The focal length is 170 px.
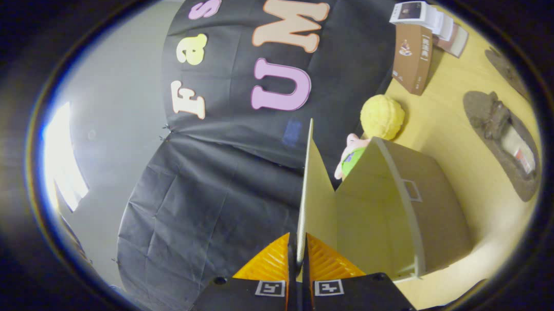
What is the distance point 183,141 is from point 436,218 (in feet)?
4.75

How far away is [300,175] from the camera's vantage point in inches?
38.11

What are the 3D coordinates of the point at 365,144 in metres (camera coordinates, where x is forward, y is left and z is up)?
(0.509, -0.295, 0.048)

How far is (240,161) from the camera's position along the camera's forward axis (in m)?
1.04

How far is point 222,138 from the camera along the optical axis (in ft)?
3.76

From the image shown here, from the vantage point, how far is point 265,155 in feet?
3.46

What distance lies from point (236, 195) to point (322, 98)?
2.432ft

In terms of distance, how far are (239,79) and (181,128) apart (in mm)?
741

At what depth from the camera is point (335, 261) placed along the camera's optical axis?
8.1 centimetres

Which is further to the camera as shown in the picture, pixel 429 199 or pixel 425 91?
pixel 425 91

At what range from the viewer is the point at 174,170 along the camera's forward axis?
1.03 m

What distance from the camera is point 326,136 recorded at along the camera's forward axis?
897mm

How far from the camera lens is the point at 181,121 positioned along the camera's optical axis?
118.3 centimetres

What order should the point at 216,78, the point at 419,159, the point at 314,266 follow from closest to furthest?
the point at 314,266, the point at 419,159, the point at 216,78

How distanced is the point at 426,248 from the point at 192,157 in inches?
49.45

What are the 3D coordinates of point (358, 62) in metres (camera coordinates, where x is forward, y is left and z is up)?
(0.588, -0.342, 0.499)

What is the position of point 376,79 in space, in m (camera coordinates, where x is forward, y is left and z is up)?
(0.610, -0.438, 0.420)

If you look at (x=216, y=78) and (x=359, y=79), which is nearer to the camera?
(x=359, y=79)

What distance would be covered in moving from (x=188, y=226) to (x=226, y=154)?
0.57 metres

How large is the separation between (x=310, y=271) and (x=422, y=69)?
52.2 cm

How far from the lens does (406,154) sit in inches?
8.79

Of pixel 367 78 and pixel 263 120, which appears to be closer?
pixel 367 78

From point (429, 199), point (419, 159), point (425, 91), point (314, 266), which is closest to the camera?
point (314, 266)
